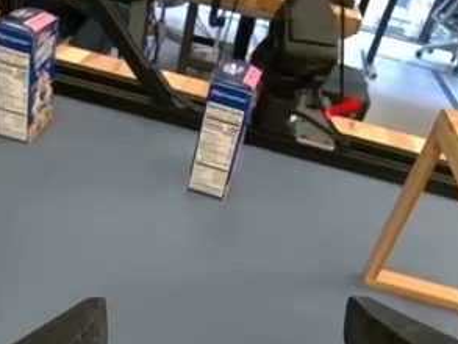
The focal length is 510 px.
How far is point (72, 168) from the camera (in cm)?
52.2
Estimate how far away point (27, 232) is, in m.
0.428
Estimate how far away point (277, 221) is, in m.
0.514
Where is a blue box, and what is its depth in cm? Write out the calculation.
Pixel: (25, 32)
Edges: (25, 8), (25, 141)
Size in pixels = 141 - 8 = 133 px
Real size: about 12.9 cm
Depth = focal length * real size / size in pixels = 510 * 12.9 / 133 = 49.5 cm
